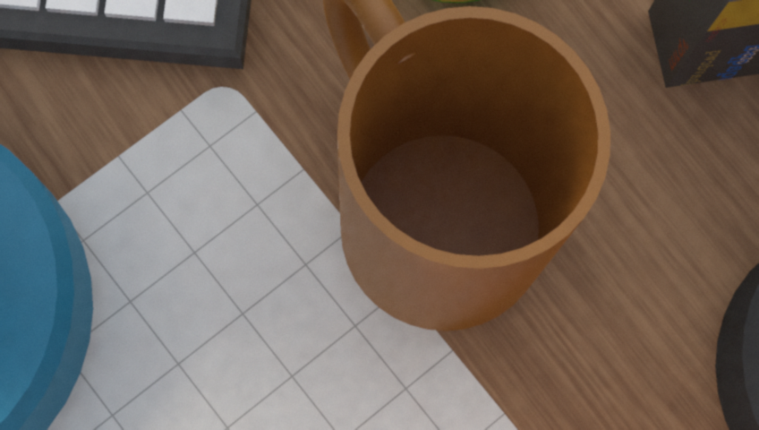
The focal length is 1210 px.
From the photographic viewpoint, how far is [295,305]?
385mm

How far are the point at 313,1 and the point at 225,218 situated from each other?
0.08 m

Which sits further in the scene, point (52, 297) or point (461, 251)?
point (461, 251)

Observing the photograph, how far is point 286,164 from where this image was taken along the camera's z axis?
39.7 cm

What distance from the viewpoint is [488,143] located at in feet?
1.29

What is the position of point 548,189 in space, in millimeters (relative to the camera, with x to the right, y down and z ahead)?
(51, -8, 367)

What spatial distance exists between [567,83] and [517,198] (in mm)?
87

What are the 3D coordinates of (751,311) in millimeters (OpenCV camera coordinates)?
(109, 28, 356)

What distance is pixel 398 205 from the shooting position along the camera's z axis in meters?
0.39

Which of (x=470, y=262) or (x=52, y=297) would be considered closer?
(x=470, y=262)

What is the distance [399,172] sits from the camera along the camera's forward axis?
39.3cm

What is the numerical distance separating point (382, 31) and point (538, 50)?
0.04 meters

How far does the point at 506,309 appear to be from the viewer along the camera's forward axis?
1.252ft

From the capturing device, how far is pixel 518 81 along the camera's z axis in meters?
0.33

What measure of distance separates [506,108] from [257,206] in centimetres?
9.0

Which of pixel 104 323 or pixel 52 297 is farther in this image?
pixel 104 323

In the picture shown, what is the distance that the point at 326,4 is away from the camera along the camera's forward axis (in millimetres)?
349
